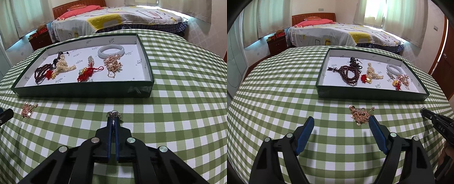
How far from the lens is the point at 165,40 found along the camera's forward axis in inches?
11.59

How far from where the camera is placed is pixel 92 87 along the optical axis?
14.4 cm

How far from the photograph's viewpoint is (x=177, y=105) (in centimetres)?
13.9

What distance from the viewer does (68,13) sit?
4.816ft

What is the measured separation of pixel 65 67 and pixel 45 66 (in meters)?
0.096

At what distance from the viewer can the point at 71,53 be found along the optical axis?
291 mm

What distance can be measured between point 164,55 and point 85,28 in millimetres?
471

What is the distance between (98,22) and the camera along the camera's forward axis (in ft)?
1.594

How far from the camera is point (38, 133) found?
127 mm

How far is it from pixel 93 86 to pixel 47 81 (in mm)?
151

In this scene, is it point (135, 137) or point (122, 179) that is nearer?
point (122, 179)

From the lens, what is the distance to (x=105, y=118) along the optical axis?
0.459 ft

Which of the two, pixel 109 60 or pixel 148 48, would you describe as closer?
pixel 109 60

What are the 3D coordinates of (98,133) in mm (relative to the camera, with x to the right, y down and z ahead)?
(-14, 39, 89)

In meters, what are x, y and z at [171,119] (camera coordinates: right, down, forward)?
(0.082, 0.039, 0.125)

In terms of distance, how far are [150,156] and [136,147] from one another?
0.014 m

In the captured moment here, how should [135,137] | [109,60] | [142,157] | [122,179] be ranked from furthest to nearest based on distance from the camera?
[109,60] → [135,137] → [122,179] → [142,157]

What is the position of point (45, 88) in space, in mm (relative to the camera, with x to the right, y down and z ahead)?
(-123, -6, 155)

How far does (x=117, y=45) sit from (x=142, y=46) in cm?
8.6

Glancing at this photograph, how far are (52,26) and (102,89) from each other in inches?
92.68

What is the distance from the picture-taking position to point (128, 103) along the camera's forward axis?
0.152 metres

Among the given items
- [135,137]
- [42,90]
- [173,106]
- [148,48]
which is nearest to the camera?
[135,137]
